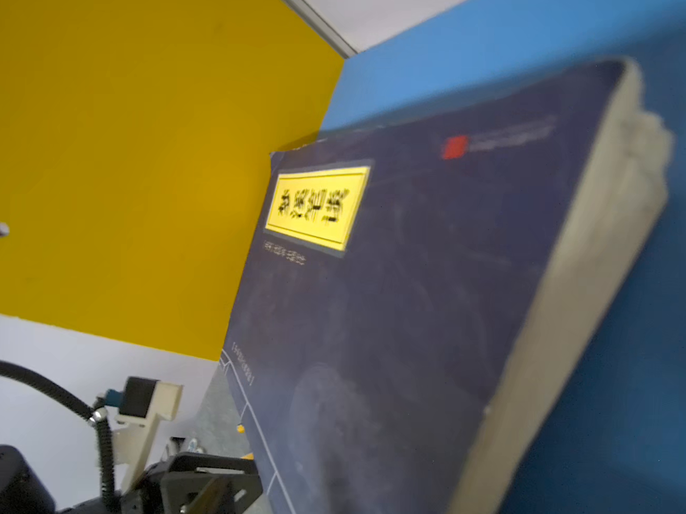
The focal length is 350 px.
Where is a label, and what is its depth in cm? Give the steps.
Position in the image: (315, 203)
Opposite edges: (304, 240), (325, 170)
Apparent span = √((325 - 304)² + (240 - 170)²) = 73 px
Actual span ≈ 3.0 cm
Distance from the camera = focal length · actual span / apparent span = 350 · 3.0 / 73 = 14.4 cm
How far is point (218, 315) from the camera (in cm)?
22.0
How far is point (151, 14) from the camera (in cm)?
17.3
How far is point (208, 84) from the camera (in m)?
0.191
